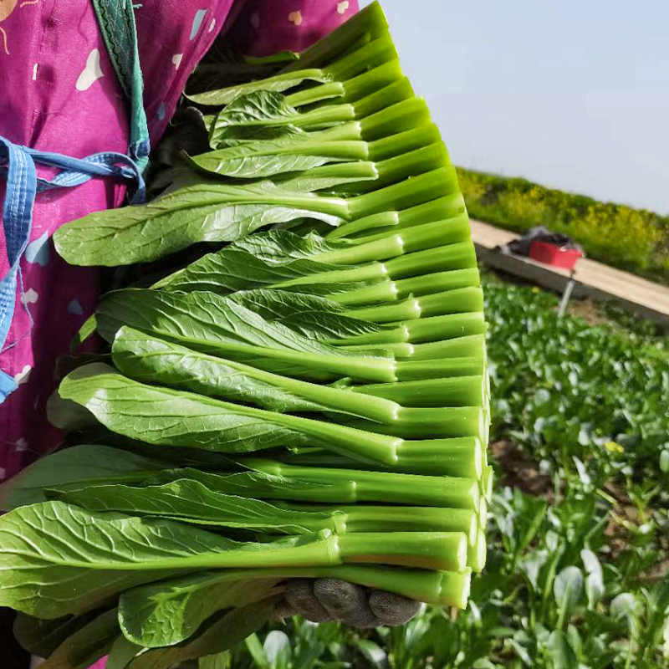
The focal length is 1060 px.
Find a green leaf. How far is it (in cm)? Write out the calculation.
Pixel: (209, 419)
Opposite edges: (58, 391), (395, 451)
Span in the image = sqrt((395 - 58)^2 + (451 - 391)^2) = 342 px
Physical span ≈ 21.5 cm
Depth = focal length * physical span / span in the image = 1060 * 21.5 / 342 = 66.6 cm
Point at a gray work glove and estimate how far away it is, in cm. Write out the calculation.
Pixel: (344, 604)
Opposite edges: (283, 597), (417, 610)
Span in the image = sqrt((417 - 283)^2 + (610 - 597)^2) = 135 px
Physical span ≈ 8.0 cm
Depth = focal length * physical span / span in the image = 1060 * 8.0 / 135 = 62.8 cm
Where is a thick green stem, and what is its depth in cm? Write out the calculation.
Pixel: (318, 554)
Opposite edges: (63, 564), (465, 547)
Span in the image = sqrt((465 - 63)^2 + (564 - 547)^2) = 402 px
Physical span ≈ 23.6 cm
Depth = focal length * physical span / span in the image = 1060 * 23.6 / 402 = 62.2 cm
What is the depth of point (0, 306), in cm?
65.0
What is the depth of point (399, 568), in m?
0.626
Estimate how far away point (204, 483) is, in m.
0.654
